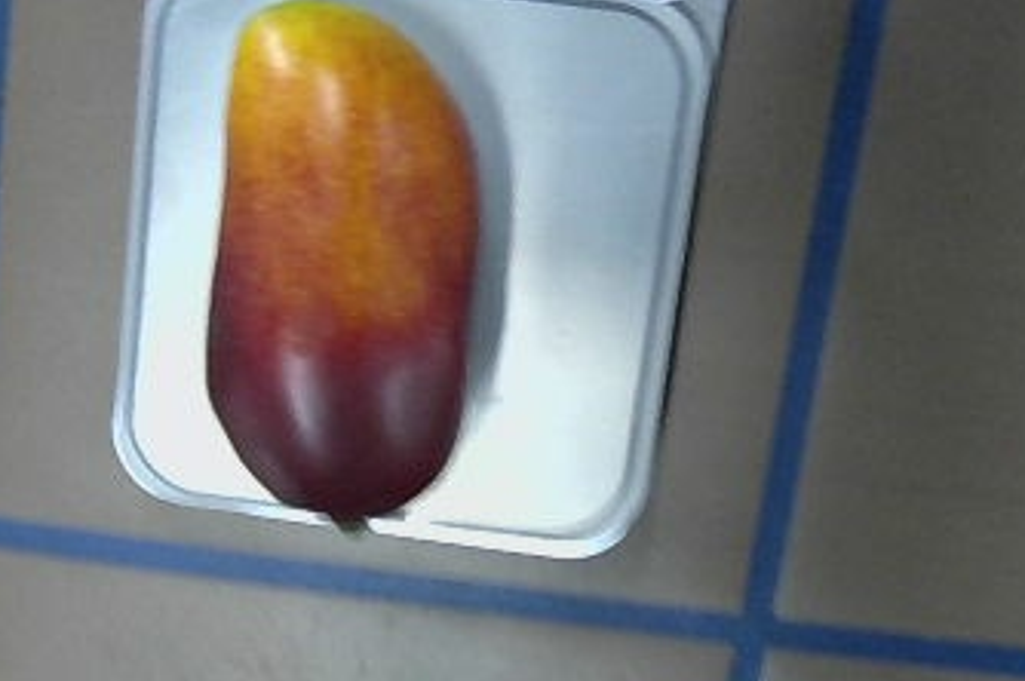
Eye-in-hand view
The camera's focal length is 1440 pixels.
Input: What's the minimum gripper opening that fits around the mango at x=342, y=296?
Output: ~0.062 meters.
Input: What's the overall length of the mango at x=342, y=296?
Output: ~0.122 meters.
